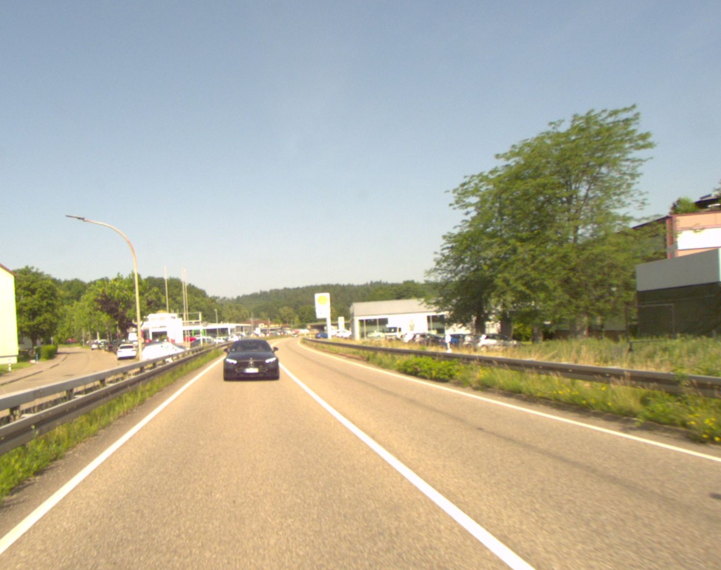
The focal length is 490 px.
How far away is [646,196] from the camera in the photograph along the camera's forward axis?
40.9 metres

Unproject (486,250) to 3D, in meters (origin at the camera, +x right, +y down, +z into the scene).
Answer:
(10.04, -2.73, 47.60)

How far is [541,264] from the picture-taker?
39.2 metres

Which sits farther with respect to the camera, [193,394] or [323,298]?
[323,298]

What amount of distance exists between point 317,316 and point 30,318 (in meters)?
40.7

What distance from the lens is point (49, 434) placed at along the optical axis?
5.40 m

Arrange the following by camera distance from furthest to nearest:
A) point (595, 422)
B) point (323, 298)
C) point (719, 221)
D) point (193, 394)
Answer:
point (323, 298) → point (719, 221) → point (193, 394) → point (595, 422)

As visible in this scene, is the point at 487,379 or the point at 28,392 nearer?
the point at 487,379

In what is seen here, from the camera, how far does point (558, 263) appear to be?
3804 centimetres

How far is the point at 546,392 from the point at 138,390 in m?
8.94

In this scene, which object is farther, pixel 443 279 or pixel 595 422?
pixel 443 279

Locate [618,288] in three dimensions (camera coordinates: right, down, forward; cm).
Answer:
(1773, 60, 4213)

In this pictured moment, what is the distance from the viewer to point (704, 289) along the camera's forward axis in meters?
28.0

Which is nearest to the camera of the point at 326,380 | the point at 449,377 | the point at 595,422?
the point at 595,422

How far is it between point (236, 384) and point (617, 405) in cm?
1028

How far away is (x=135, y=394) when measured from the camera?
34.7 ft

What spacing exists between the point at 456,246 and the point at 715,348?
2979 centimetres

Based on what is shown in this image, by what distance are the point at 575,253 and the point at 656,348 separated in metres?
13.1

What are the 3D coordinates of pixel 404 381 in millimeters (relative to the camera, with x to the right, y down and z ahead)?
(1273, 3289, 17218)

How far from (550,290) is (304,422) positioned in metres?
33.8

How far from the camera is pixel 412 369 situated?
18221 millimetres

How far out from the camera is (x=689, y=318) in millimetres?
28974

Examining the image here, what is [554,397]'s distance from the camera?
1086 cm
